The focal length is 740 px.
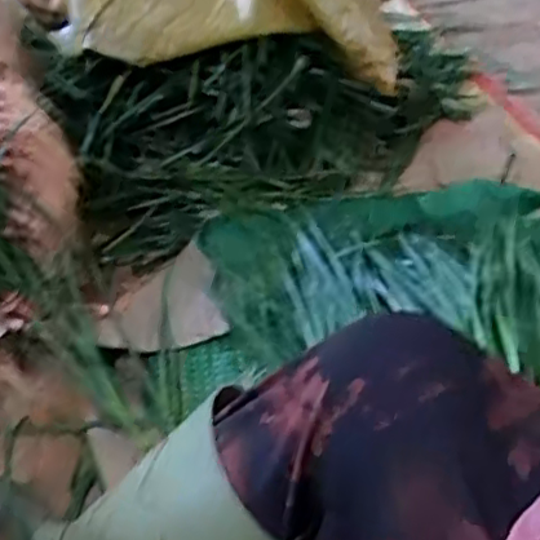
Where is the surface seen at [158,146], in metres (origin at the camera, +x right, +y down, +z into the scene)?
(-0.165, -0.181, 1.084)

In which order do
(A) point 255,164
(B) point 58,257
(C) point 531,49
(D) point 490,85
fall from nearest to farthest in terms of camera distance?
(B) point 58,257 < (A) point 255,164 < (D) point 490,85 < (C) point 531,49

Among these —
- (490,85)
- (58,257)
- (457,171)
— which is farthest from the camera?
(490,85)

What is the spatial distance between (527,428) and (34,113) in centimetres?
74.4

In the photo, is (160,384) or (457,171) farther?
(457,171)

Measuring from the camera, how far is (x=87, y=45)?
105.5cm

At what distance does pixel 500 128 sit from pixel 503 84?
213 millimetres

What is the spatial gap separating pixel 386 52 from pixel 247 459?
738mm

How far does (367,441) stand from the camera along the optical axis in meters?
0.420

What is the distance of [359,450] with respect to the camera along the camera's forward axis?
1.384ft

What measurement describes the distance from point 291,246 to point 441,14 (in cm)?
88.1

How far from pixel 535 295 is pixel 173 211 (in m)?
0.490

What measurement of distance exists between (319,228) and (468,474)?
59.5 cm

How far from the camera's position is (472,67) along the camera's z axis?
1.447 meters

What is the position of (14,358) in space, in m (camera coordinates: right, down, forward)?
(-0.307, 0.107, 0.873)

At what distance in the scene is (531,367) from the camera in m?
0.849

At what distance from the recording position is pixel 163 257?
3.446ft

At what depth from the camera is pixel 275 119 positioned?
104.7 cm

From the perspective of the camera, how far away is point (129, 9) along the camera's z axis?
1.054m

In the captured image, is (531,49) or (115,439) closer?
(115,439)

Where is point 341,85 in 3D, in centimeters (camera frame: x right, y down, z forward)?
(10.1, -26.2, 107.1)

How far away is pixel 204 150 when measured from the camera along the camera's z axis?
1.064m
